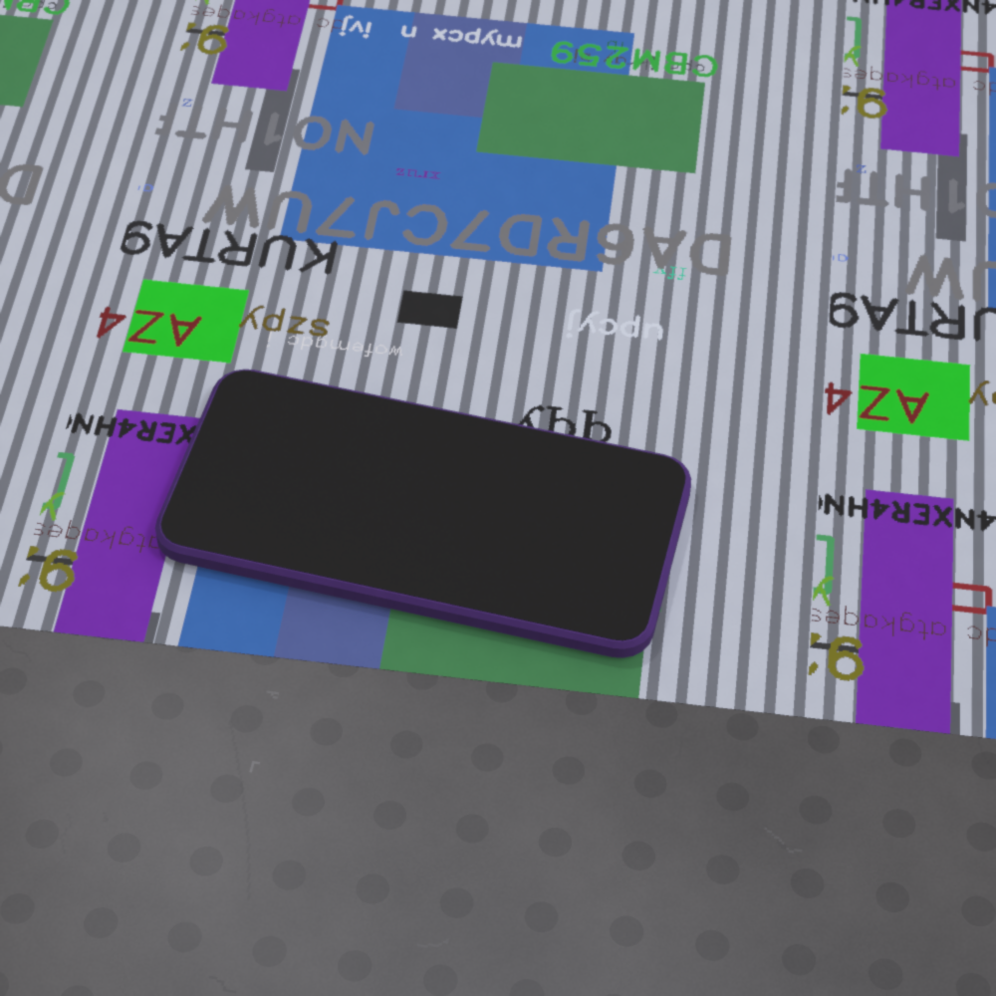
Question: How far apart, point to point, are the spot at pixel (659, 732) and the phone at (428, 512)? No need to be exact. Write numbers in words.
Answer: Ten centimetres

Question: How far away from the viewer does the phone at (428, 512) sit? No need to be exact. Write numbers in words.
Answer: Seventy-six centimetres

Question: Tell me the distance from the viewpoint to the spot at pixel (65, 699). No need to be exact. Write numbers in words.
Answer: Seventy-two centimetres

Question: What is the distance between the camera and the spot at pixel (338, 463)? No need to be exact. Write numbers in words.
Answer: Seventy-seven centimetres

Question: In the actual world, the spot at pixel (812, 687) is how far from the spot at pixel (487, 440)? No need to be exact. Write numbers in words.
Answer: Thirteen centimetres

